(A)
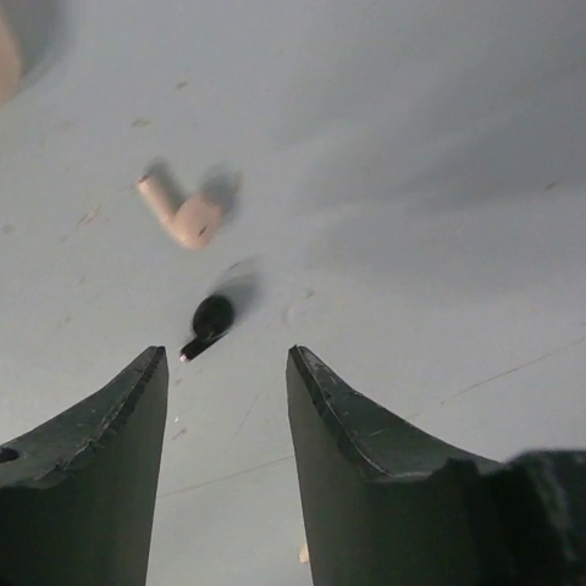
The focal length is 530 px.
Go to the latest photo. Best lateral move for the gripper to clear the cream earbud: right.
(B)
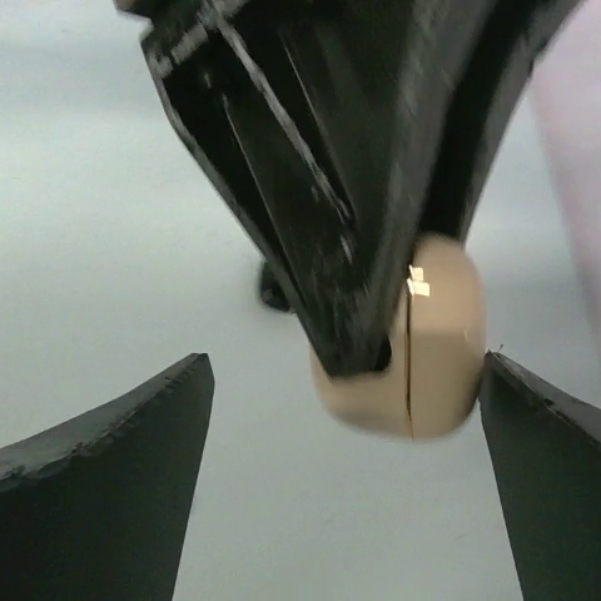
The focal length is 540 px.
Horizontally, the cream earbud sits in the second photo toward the right.
